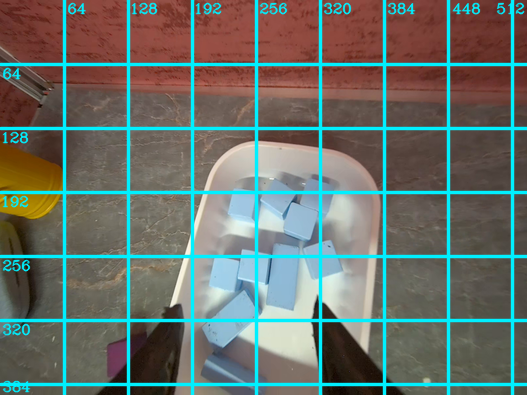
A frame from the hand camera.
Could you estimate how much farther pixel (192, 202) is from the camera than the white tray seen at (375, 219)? about 10.2 centimeters
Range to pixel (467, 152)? about 26.4 centimeters
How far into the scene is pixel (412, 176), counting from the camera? about 26.6 centimeters
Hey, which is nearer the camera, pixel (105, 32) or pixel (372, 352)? pixel (372, 352)
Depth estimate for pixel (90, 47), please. about 32.8 centimeters
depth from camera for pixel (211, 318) about 25.2 centimeters
